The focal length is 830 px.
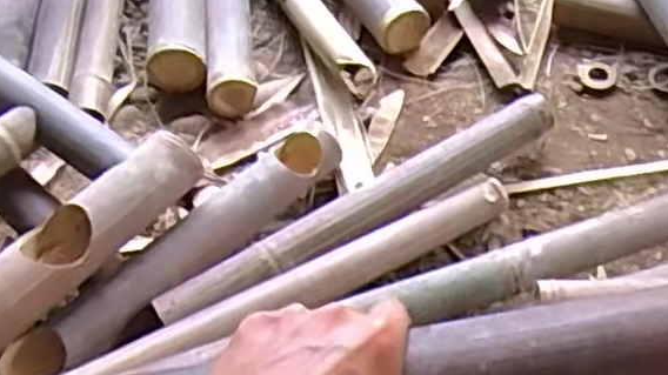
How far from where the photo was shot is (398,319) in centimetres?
41.7

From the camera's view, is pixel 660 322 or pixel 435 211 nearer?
pixel 660 322

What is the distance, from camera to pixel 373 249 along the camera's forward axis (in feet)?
3.189

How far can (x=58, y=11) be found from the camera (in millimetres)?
1332

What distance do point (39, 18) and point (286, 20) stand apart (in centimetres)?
37.2

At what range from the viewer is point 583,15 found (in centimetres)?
121.3

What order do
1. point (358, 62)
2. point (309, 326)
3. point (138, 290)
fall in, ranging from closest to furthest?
point (309, 326)
point (138, 290)
point (358, 62)

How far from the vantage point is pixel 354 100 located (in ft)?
3.821

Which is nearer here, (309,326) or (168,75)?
(309,326)

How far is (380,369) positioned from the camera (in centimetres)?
39.1

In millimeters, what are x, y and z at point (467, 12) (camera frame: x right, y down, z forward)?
(207, -272, 1261)

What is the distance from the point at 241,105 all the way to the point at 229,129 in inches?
1.51

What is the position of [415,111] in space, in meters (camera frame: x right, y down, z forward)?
(0.119, -0.111, 1.194)

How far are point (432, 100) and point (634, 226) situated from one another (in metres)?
0.401

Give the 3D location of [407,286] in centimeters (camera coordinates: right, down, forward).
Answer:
(7.6, 10.1, 84.8)

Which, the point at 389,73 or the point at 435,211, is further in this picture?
the point at 389,73

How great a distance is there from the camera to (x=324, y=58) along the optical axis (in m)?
1.195

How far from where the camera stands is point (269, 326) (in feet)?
1.338

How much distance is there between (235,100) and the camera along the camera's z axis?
1.170m

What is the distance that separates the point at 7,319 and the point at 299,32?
60.6 centimetres

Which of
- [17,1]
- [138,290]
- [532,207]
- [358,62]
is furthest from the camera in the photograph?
[17,1]

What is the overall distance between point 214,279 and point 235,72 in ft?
1.188

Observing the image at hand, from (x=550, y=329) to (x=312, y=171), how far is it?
671 mm
